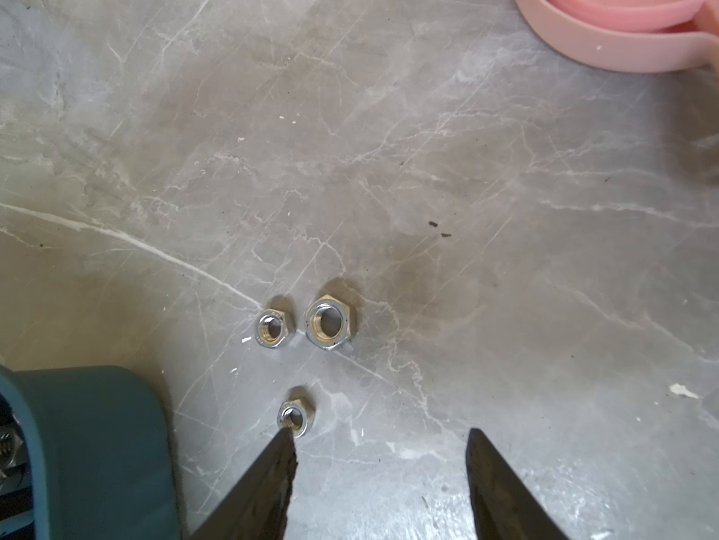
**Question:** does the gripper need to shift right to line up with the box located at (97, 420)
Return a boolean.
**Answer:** False

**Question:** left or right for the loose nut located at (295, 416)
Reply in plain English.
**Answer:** It's left for the loose nut located at (295, 416).

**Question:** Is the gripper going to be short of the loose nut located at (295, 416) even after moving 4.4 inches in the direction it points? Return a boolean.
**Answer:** False

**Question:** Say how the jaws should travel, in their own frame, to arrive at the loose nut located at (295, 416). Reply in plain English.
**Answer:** You'd move 1.6 inches to the left, 2.0 inches down and 2.0 inches forward.

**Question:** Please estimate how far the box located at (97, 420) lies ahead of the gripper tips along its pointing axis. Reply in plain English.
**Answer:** The box located at (97, 420): 1.3 inches.

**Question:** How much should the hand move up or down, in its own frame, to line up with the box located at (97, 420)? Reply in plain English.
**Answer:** For the arm to point straight at the box located at (97, 420), its up/down shift in the tool frame is 1.3 inches down.

